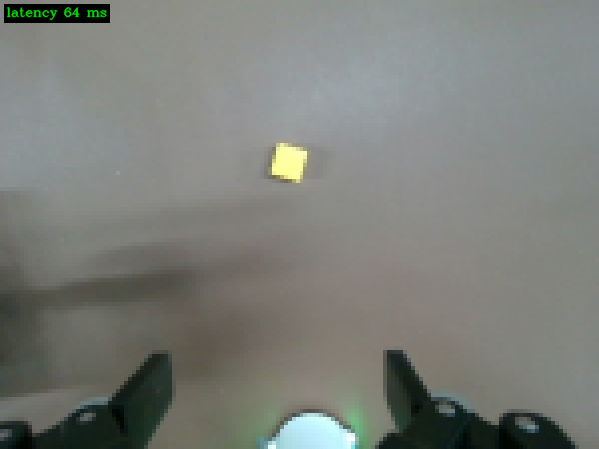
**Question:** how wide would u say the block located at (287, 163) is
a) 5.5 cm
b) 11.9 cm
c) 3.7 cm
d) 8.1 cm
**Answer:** a

